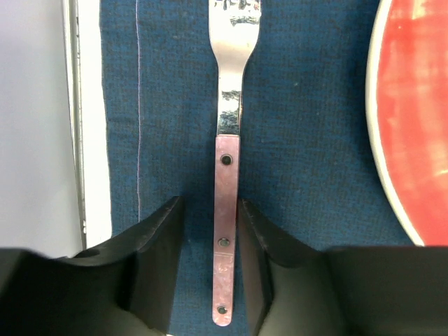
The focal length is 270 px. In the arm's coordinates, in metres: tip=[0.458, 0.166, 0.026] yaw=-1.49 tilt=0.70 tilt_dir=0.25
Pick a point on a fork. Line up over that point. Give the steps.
Fork: pixel (234, 19)
Where the gripper would land: (211, 203)
Error right in the picture ≈ 0.013 m
Error up in the picture ≈ 0.088 m
Picture right, in the arm's axes = (cos(yaw), sin(yaw)) = (cos(-1.49), sin(-1.49)) = (0.081, -0.997)
Picture up, in the arm's axes = (-sin(yaw), cos(yaw)) = (0.997, 0.081)
Move = error right · picture right + error up · picture up = 0.013 · (0.081, -0.997) + 0.088 · (0.997, 0.081) = (0.089, -0.006) m
New position = tip + move = (0.458, 0.166) + (0.089, -0.006) = (0.547, 0.160) m
Length of the move = √(0.089² + (-0.006)²) = 0.089 m
Lined up before moving (within 0.02 m)? 0.089 ≥ 0.02, so no
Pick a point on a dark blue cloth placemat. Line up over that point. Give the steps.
Dark blue cloth placemat: pixel (309, 171)
Where the gripper would land: (211, 203)
Error right in the picture ≈ 0.050 m
Error up in the picture ≈ 0.019 m
Picture right, in the arm's axes = (cos(yaw), sin(yaw)) = (cos(-1.49), sin(-1.49)) = (0.081, -0.997)
Picture up, in the arm's axes = (-sin(yaw), cos(yaw)) = (0.997, 0.081)
Move = error right · picture right + error up · picture up = 0.050 · (0.081, -0.997) + 0.019 · (0.997, 0.081) = (0.023, -0.048) m
New position = tip + move = (0.458, 0.166) + (0.023, -0.048) = (0.481, 0.118) m
Length of the move = √(0.023² + (-0.048)²) = 0.053 m
Lined up before moving (within 0.02 m)? 0.053 ≥ 0.02, so no
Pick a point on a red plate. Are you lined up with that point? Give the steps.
Red plate: pixel (407, 87)
Where the gripper would land: (211, 203)
Error right in the picture ≈ 0.081 m
Error up in the picture ≈ 0.057 m
Picture right, in the arm's axes = (cos(yaw), sin(yaw)) = (cos(-1.49), sin(-1.49)) = (0.081, -0.997)
Picture up, in the arm's axes = (-sin(yaw), cos(yaw)) = (0.997, 0.081)
Move = error right · picture right + error up · picture up = 0.081 · (0.081, -0.997) + 0.057 · (0.997, 0.081) = (0.063, -0.076) m
New position = tip + move = (0.458, 0.166) + (0.063, -0.076) = (0.521, 0.090) m
Length of the move = √(0.063² + (-0.076)²) = 0.099 m
Lined up (within 0.02 m)? 0.099 ≥ 0.02, so no
